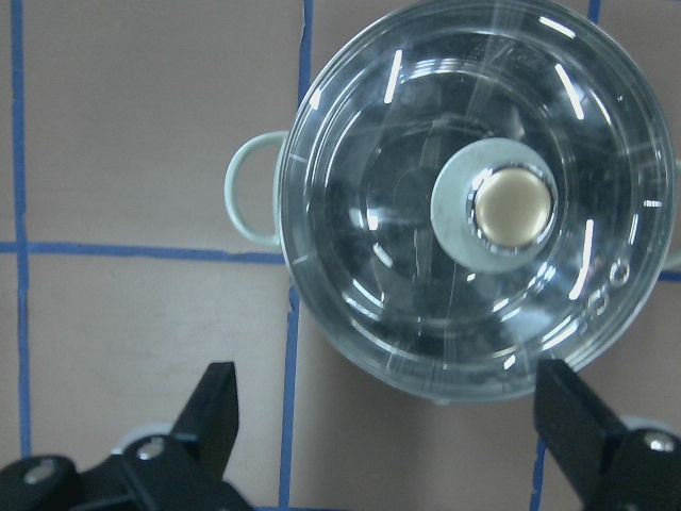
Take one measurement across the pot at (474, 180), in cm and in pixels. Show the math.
True span ≈ 23.1 cm
Opposite edges: (320, 324), (635, 65)
Span in pixels = sqrt((635 - 320)^2 + (324 - 65)^2) = 408 px
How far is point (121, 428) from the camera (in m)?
0.44
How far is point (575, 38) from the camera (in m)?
0.28
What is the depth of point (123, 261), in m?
0.43
